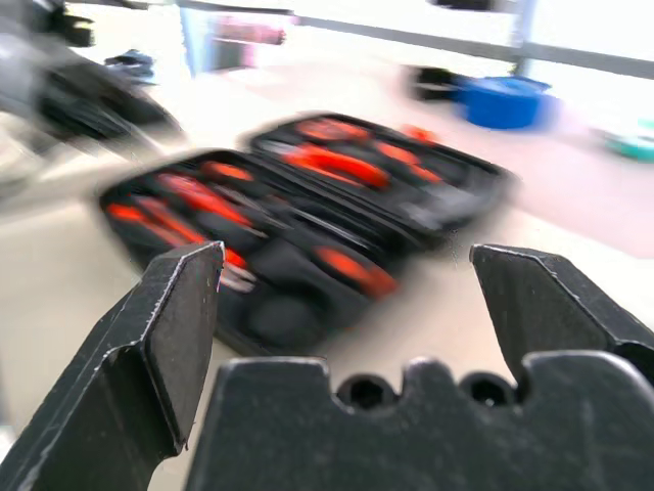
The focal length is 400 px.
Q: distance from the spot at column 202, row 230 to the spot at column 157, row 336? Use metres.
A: The distance from the spot at column 202, row 230 to the spot at column 157, row 336 is 0.241m.
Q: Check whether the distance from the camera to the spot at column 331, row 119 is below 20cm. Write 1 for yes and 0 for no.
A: 0
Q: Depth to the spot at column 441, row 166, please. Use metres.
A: Measured from the camera, the spot at column 441, row 166 is 0.377m away.
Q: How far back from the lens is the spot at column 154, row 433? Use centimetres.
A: Measured from the camera, the spot at column 154, row 433 is 6.6cm away.
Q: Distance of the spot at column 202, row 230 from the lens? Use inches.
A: From where the picture was taken, the spot at column 202, row 230 is about 11.6in away.
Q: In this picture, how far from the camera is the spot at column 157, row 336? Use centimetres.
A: From the viewpoint of this photo, the spot at column 157, row 336 is 6.3cm away.
